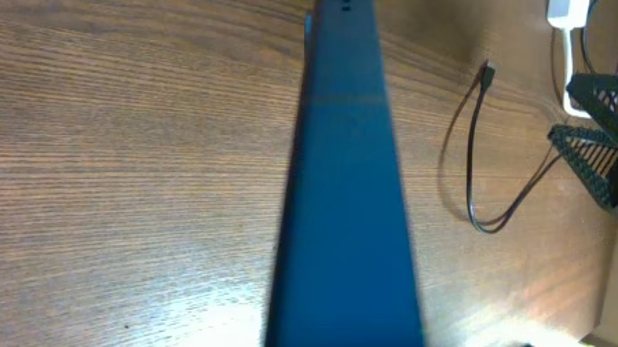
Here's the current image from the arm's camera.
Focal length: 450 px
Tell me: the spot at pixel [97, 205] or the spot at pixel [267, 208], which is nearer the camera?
The spot at pixel [97, 205].
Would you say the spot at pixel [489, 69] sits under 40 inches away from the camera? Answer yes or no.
Yes.
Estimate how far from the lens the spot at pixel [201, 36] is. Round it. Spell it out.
Nine inches.
